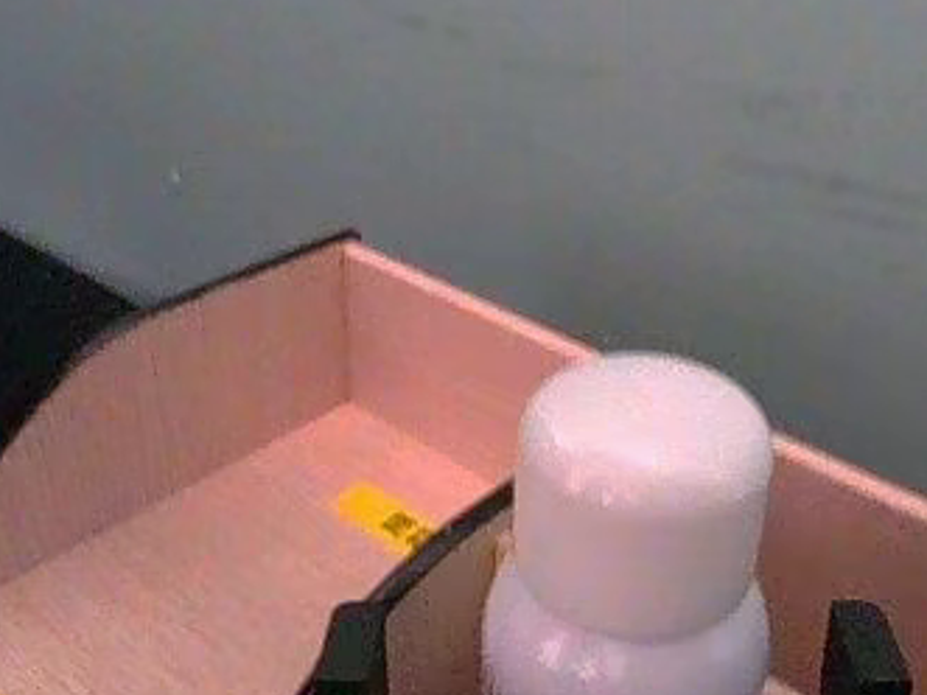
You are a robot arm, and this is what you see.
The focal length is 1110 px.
distance from camera to the lid at pixel 648,455 ... 6in
